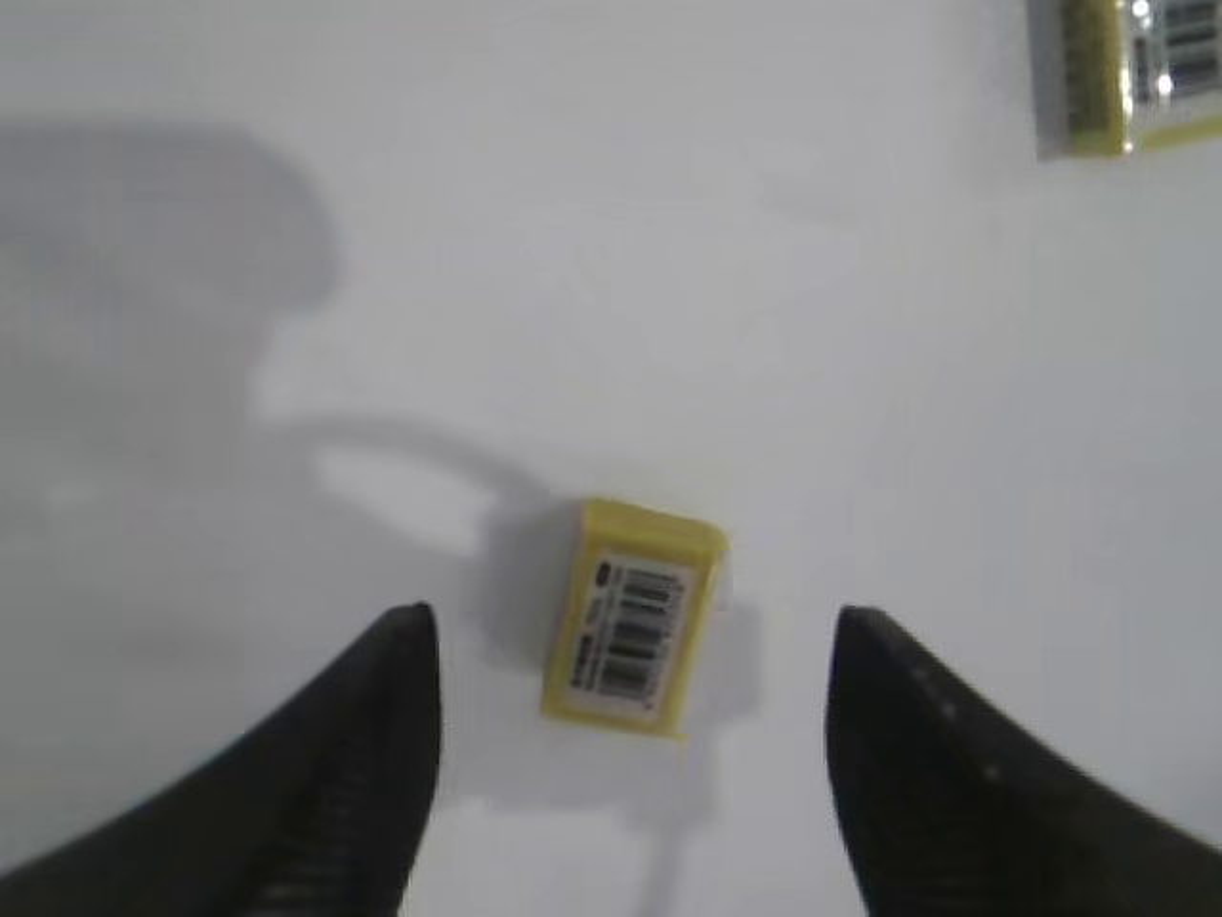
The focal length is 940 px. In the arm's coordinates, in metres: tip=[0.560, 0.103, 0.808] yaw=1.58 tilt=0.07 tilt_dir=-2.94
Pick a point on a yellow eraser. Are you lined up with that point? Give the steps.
Yellow eraser: at (631, 616)
Spot straight below the gripper: (632, 618)
Gap right in the picture ≈ -0.001 m
Gap up in the picture ≈ 0.000 m
Picture right, in the arm's axes = (cos(yaw), sin(yaw)) = (cos(1.58), sin(1.58)) = (-0.009, 1.000)
Picture up, in the arm's axes = (-sin(yaw), cos(yaw)) = (-1.000, -0.009)
Move = gap right · picture right + gap up · picture up = -0.001 · (-0.009, 1.000) + 0.000 · (-1.000, -0.009) = (0.000, -0.001) m
Goal = tip + move = (0.560, 0.103) + (0.000, -0.001) = (0.560, 0.102) m
Length of the move = √(0.000² + (-0.001)²) = 0.001 m
Lined up (within 0.02 m)? 0.001 < 0.02, so yes
